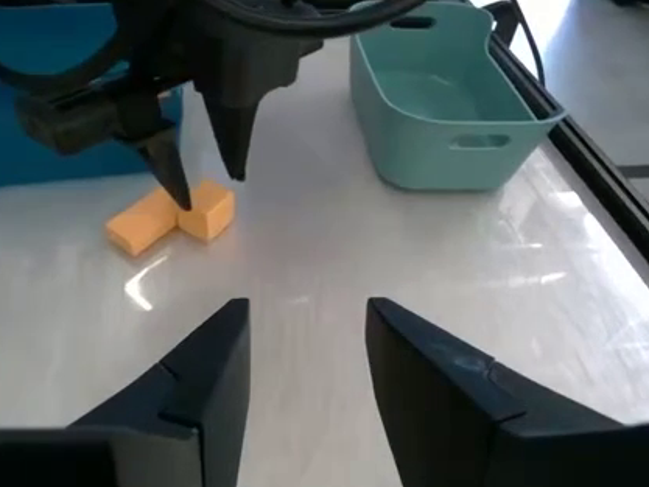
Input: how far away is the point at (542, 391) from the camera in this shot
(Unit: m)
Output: 0.071 m
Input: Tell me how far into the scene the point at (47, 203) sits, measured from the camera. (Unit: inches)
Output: 14.6 in
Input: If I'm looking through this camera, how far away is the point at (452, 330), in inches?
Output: 13.5 in
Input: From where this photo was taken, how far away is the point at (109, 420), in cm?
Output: 5.7 cm
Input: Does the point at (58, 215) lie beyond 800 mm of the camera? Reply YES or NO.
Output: NO
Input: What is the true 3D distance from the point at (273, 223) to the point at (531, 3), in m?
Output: 3.058 m
